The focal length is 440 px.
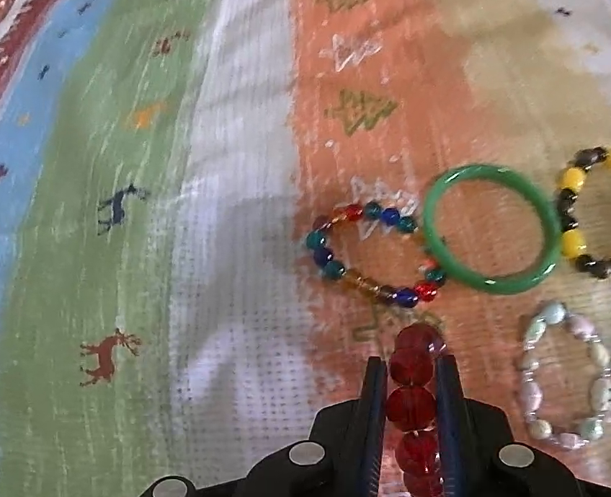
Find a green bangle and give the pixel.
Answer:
(493, 229)

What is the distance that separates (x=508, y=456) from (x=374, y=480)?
0.026m

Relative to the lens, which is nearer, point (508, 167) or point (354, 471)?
point (354, 471)

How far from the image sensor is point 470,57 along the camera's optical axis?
272mm

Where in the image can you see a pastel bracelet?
[576,384]

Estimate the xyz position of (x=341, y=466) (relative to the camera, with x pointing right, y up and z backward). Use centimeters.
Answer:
(0.5, -4.2, -7.8)

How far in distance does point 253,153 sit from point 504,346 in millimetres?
169

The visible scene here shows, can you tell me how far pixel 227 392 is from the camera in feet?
0.601

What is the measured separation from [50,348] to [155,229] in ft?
0.285

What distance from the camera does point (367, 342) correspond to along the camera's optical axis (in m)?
0.190

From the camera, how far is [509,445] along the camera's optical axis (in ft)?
0.237

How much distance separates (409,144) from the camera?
9.48 inches

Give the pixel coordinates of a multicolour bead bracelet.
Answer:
(374, 254)

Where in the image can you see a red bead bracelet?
[418,423]

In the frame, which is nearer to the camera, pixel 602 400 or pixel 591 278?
pixel 602 400

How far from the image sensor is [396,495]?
155mm

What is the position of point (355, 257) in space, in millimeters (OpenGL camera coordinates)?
(24, -4, -211)

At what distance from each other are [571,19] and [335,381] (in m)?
0.344

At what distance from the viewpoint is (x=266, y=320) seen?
0.650ft

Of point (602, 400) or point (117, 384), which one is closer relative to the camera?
point (602, 400)

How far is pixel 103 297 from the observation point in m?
0.213
